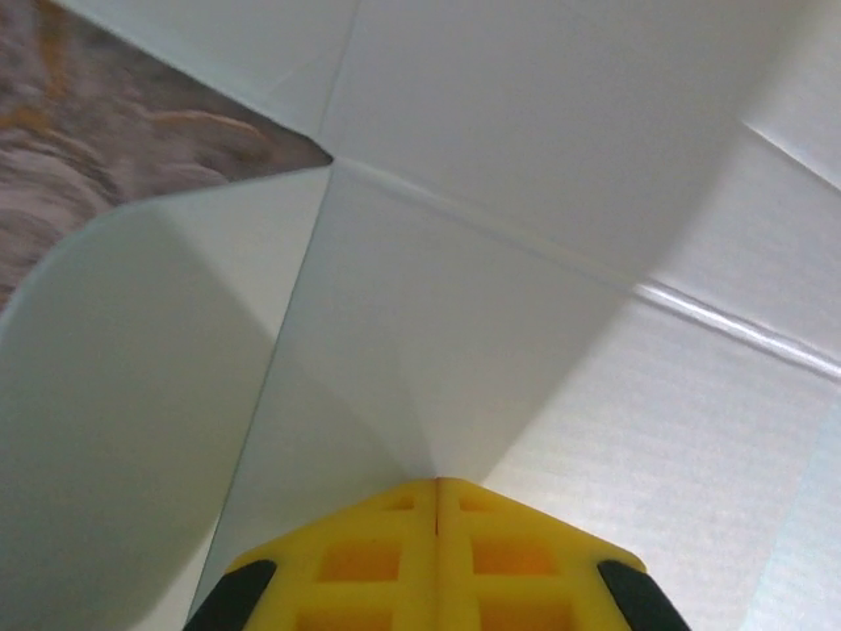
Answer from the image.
Relative to the gripper's fingertips, the card near [526, 197] is positioned 0.6 inches to the right, 2.0 inches up and 1.0 inches forward.
